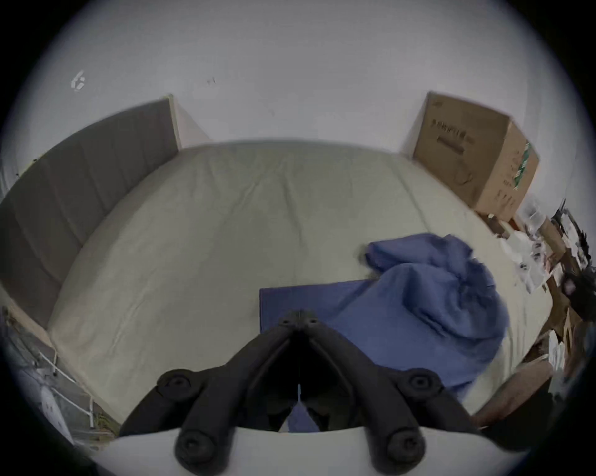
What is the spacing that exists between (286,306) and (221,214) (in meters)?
0.267

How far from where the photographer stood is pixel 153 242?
1.023 feet

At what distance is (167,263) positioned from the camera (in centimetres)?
27.8

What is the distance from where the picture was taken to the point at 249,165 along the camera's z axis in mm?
599

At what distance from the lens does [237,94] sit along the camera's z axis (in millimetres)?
697

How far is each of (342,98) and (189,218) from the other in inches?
37.14

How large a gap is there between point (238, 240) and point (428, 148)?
1148 millimetres

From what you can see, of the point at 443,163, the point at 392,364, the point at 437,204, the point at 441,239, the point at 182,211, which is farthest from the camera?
the point at 443,163

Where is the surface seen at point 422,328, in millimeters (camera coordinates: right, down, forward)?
(192, 140, 207)

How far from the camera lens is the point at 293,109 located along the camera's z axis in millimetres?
786

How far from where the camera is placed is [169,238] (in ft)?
1.061

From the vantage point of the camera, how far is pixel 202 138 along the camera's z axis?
852 mm

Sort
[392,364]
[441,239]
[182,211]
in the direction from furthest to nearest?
[182,211] → [441,239] → [392,364]

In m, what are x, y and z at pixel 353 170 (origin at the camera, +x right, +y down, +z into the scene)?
(0.205, -0.255, 0.609)

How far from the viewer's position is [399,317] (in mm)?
223

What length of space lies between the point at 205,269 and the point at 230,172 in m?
0.397

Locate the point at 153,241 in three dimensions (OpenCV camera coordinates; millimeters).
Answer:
(-328, 6, 314)

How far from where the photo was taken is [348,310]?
0.745 feet

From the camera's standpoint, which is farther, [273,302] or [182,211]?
[182,211]

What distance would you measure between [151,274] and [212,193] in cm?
27.7

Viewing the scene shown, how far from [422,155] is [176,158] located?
4.713 feet

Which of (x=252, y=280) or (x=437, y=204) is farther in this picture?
(x=437, y=204)

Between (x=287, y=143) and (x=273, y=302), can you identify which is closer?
(x=273, y=302)
